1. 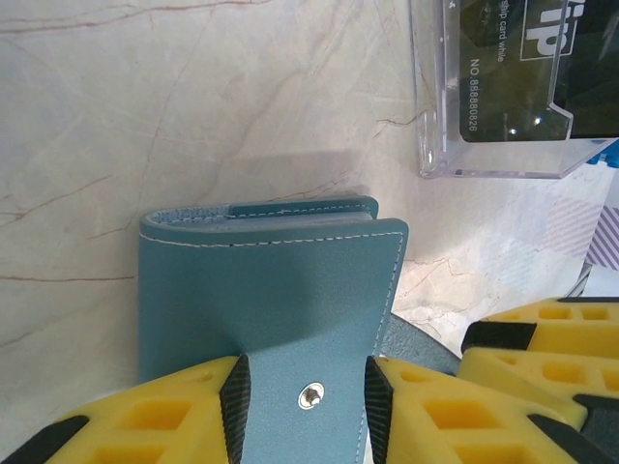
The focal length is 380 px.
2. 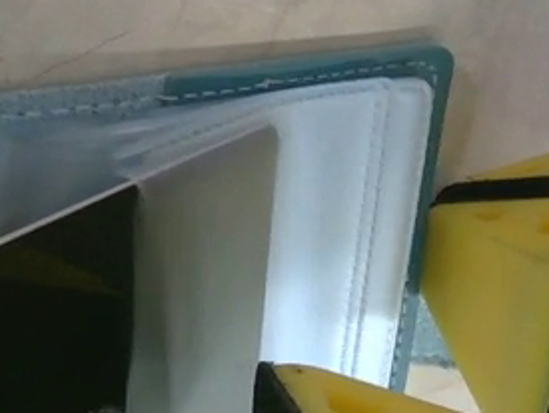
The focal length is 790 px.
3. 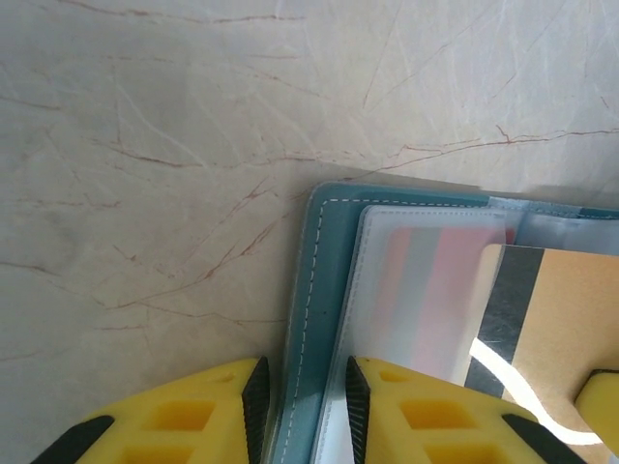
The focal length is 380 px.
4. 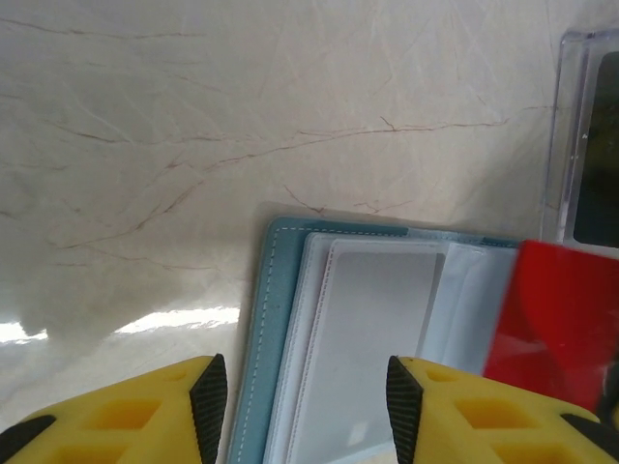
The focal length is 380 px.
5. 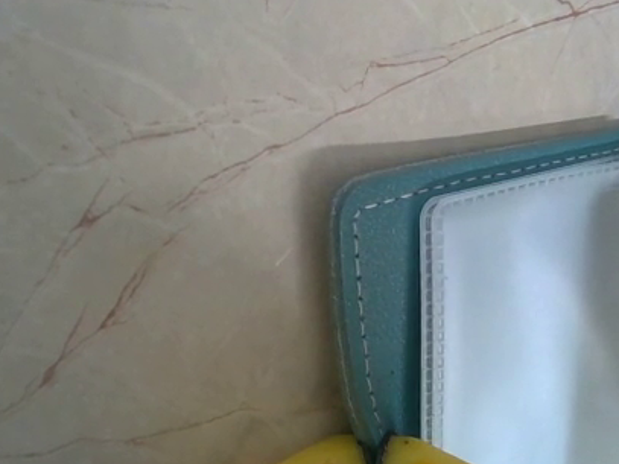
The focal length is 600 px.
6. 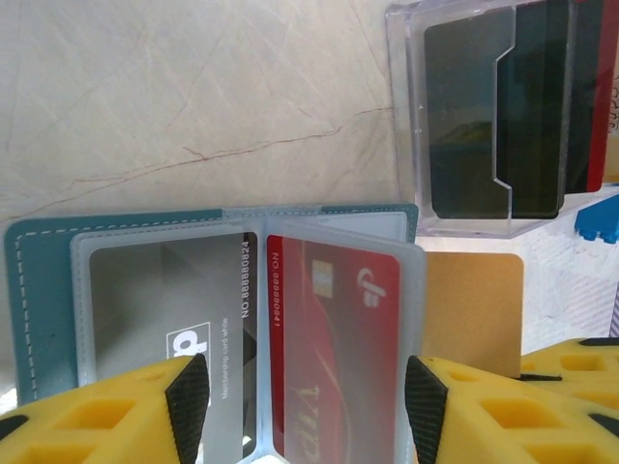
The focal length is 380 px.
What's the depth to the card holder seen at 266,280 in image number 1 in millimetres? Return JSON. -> {"value_mm": 88}
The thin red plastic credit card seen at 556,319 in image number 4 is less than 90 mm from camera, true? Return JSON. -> {"value": false}
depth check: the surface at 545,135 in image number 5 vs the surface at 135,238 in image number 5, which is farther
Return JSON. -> {"value": "surface at 545,135 in image number 5"}
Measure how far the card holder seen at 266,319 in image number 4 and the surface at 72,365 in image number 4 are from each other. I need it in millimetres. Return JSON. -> {"value_mm": 56}
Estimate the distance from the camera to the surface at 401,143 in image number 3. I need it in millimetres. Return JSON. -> {"value_mm": 90}
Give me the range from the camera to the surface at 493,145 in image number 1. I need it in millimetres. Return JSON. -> {"value_mm": 149}
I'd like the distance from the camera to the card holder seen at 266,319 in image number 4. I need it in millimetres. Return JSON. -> {"value_mm": 123}
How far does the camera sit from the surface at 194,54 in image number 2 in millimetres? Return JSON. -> {"value_mm": 100}
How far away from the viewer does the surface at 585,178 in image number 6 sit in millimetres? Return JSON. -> {"value_mm": 180}
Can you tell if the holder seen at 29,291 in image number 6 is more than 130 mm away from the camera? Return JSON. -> {"value": false}
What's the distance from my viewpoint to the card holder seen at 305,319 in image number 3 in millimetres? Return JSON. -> {"value_mm": 86}
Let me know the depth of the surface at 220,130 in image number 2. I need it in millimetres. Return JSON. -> {"value_mm": 104}
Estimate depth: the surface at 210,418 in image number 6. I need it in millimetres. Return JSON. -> {"value_mm": 128}
